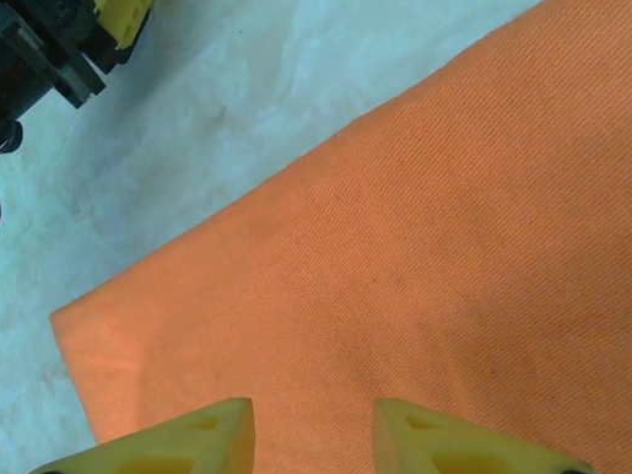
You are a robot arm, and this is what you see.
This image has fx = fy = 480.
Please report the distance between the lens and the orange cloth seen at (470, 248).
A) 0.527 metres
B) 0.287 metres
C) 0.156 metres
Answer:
C
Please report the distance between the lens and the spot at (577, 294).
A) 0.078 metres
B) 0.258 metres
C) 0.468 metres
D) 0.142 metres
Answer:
D
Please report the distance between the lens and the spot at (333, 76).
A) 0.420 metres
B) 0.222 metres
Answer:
B
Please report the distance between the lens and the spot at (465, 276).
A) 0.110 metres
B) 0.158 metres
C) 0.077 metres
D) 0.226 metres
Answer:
B
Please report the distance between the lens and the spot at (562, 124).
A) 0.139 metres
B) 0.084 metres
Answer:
A
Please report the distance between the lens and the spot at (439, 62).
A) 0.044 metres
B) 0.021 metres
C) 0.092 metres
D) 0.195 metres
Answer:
D
